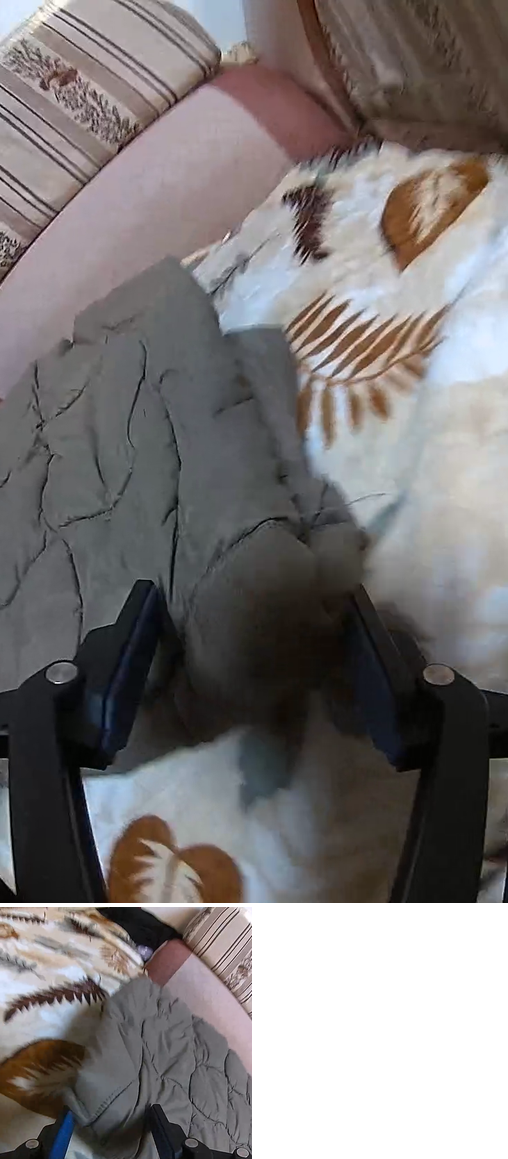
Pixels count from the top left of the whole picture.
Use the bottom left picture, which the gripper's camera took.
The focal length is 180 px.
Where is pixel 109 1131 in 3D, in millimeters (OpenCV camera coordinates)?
(-10, 67, 109)

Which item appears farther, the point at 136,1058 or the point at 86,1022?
the point at 86,1022

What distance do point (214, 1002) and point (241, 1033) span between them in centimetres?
19.0

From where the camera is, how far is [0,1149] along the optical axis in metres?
0.099

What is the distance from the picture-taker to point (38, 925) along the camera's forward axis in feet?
1.313

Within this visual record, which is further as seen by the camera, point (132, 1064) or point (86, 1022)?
point (86, 1022)

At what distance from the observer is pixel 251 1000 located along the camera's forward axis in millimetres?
649

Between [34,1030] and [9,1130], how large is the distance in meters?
0.121

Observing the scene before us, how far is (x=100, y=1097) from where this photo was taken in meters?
0.111

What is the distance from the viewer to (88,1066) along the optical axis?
12.3cm

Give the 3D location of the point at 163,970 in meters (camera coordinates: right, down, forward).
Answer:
(0.145, -0.239, 0.644)

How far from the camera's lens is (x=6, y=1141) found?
0.107 metres

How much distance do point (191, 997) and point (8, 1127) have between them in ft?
2.215

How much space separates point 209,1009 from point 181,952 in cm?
24.8

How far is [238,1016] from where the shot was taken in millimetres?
660

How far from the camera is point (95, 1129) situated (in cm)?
10.7

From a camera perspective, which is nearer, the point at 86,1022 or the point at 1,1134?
the point at 1,1134
